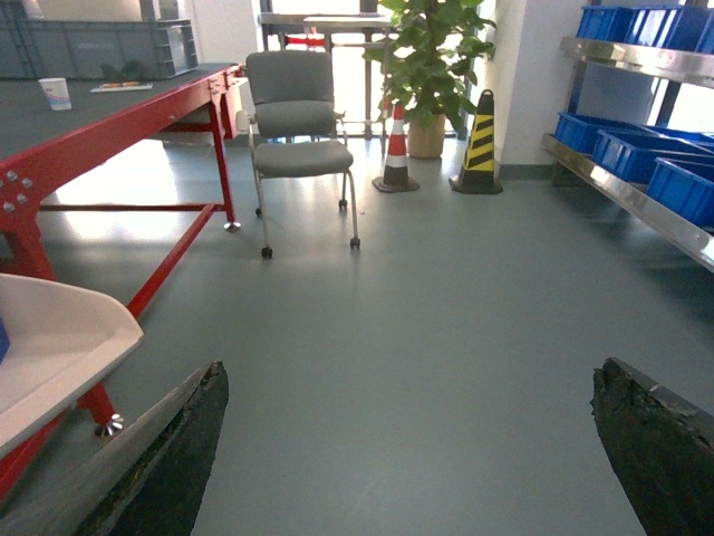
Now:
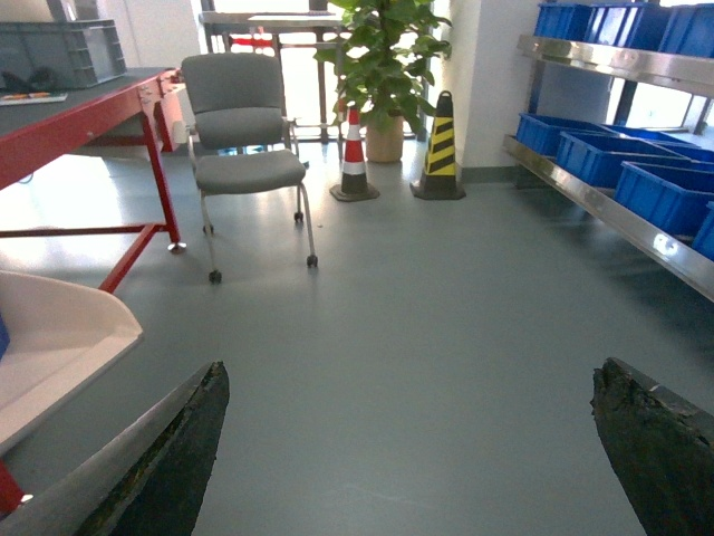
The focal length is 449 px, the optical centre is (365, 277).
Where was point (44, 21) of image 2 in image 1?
[135, 21]
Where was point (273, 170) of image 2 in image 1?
[324, 157]
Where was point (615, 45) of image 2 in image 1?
[654, 46]
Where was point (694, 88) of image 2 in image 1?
out of view
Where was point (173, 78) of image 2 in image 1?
[236, 73]
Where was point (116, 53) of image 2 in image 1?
[190, 49]
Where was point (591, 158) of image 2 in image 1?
[626, 154]
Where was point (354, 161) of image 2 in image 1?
[396, 154]
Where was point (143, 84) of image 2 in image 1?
[213, 77]
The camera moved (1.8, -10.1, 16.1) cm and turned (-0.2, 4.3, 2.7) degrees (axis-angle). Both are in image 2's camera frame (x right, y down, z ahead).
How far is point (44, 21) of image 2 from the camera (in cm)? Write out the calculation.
Same point in image 1: (135, 21)
Lens distortion: small
Corrected for the turn = (135, 21) rotated by (0.2, -4.3, -2.7) degrees = (78, 20)
Parallax in x = 78 - 44 = 34 px
Pixels from centre = 78 - 365 = -287 px
Depth = (focal length * move right - pixels from centre * move ahead) / parallax = (449 * 1.8 - (-287) * 16.1) / 34 = (808.2 - (-4620.7)) / 34 = 5428.9 / 34 = 159.7 cm
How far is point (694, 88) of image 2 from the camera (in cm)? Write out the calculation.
Same point in image 1: out of view, so can't triangulate
Depth by eye ~ 144.3 cm
